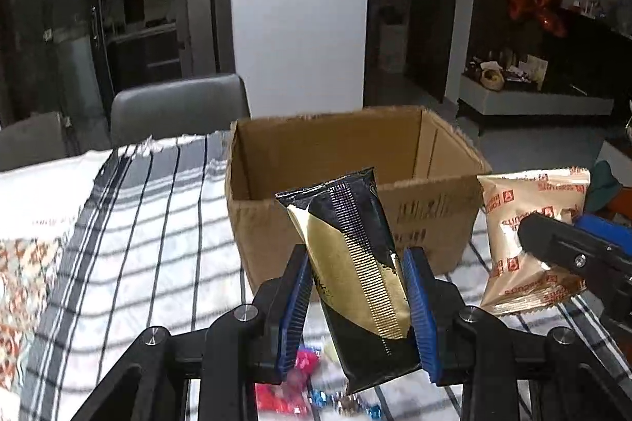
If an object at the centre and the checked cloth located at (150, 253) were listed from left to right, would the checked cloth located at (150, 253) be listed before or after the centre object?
Before.
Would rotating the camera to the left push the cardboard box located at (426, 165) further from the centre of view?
Yes.
